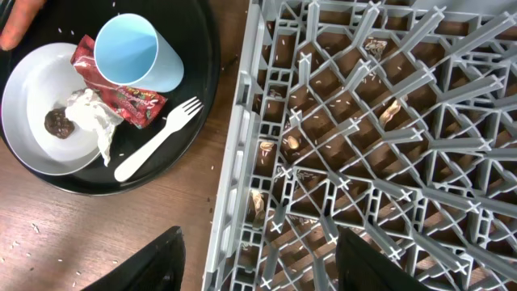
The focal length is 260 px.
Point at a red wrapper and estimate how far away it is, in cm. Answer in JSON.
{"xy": [137, 103], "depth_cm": 35.1}
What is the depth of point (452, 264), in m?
0.23
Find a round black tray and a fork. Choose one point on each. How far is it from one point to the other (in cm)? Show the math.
Round black tray: at (180, 18), depth ≈ 36.1 cm
Fork: at (186, 111), depth ≈ 34.9 cm
Difference across the image ≈ 13.1 cm
Depth difference = 36.1 - 34.9 = 1.2 cm
Straight-line distance = √(difference across the image² + depth difference²) = √(13.1² + 1.2²) = 13.2 cm
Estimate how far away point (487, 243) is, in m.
0.29
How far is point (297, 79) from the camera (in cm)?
32.4
